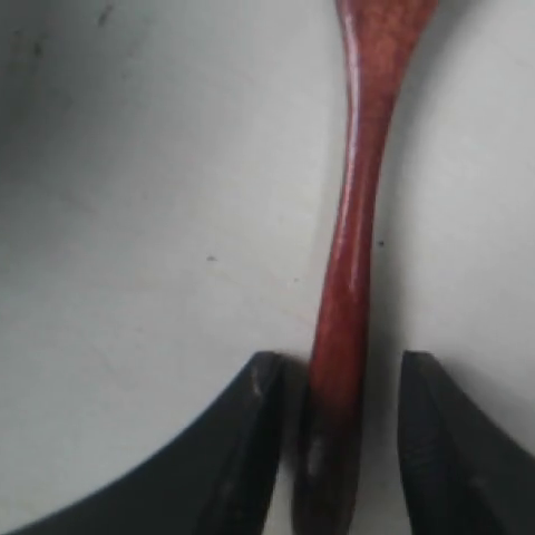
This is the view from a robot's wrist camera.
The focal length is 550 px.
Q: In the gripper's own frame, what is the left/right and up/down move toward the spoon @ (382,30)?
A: The gripper should go 8 mm to the right and 73 mm up.
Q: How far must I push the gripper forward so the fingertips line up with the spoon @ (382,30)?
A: 14 mm more.
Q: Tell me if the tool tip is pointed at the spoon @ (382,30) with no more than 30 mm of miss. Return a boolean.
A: false
